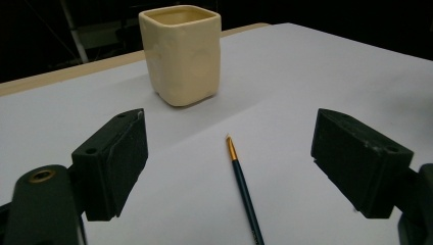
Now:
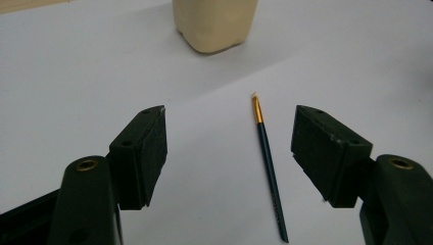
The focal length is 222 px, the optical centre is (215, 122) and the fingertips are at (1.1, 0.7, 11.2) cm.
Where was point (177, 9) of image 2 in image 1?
[151, 73]
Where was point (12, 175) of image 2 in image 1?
out of view
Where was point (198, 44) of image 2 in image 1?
[172, 99]
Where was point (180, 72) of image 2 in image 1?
[156, 125]
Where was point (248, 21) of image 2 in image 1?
[215, 75]
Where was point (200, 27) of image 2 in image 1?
[171, 83]
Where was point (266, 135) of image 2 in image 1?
[242, 171]
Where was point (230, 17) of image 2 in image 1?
[197, 72]
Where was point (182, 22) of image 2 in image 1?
[157, 83]
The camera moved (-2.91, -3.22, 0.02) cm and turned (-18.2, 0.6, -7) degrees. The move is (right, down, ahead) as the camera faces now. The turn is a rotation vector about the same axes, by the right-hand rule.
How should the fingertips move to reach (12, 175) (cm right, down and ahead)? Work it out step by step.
In image 1: out of view, so can't triangulate
Estimated depth: about 17.7 cm
Right of the camera = (x - centre x) * depth / focal length = (12 - 215) * 17.7 / 222 = -16.2 cm
Down from the camera = (y - centre y) * depth / focal length = (175 - 122) * 17.7 / 222 = 4.2 cm
Offset = (right, down, depth) - fingertips = (-16.2, 4.2, 17.7) - (1.1, 0.7, 11.2) = (-17.3, 3.5, 6.5) cm
Between the fingers? no
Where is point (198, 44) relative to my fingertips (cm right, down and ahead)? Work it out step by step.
In image 1: (172, 99)
Lens distortion: small
Without the rotation = (172, 99) rotated by (18.2, -0.6, 7) degrees = (173, 17)
Parallax in y = 17 - 44 = -27 px
Pixels from centre = 17 - 122 = -105 px
Depth = (focal length * move down - pixels from centre * move ahead) / parallax = (222 * (-3.22) - (-105) * 0.02) / (-27) = (-714.84 - (-2.1)) / (-27) = -712.74 / (-27) = 26.4 cm
Right of the camera = (x - centre x) * depth / focal length = (198 - 215) * 26.4 / 222 = -2.0 cm
Down from the camera = (y - centre y) * depth / focal length = (44 - 122) * 26.4 / 222 = -9.3 cm
Offset = (right, down, depth) - fingertips = (-2.0, -9.3, 26.4) - (1.1, 0.7, 11.2) = (-3.1, -10.0, 15.2) cm
Between the fingers? no
